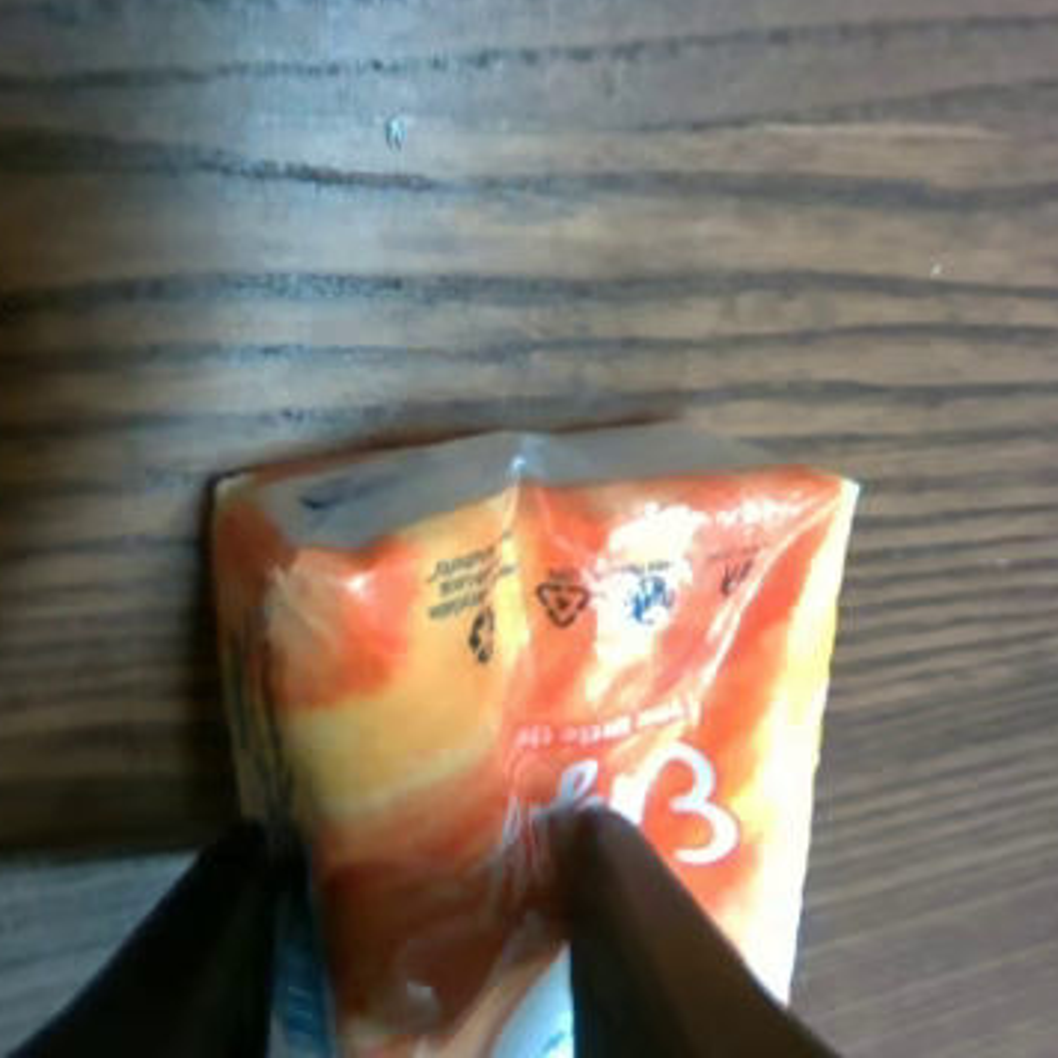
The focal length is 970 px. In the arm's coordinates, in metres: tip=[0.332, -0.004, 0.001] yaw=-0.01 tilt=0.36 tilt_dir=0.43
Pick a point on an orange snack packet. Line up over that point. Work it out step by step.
Orange snack packet: at (616, 673)
Where the gripper would land: (400, 866)
Gap right in the image ≈ 0.015 m
Gap up in the image ≈ 0.025 m
Image right, in the arm's axes = (cos(yaw), sin(yaw)) = (cos(-0.01), sin(-0.01)) = (1.000, -0.010)
Image up, in the arm's axes = (-sin(yaw), cos(yaw)) = (0.010, 1.000)
Move = gap right × image right + gap up × image up = 0.015 × (1.000, -0.010) + 0.025 × (0.010, 1.000) = (0.015, 0.025) m
Goal = tip + move = (0.332, -0.004) + (0.015, 0.025) = (0.347, 0.021) m
Length of the move = √(0.015² + 0.025²) = 0.029 m
Lined up to begin with (within 0.02 m)? 0.029 ≥ 0.02, so no
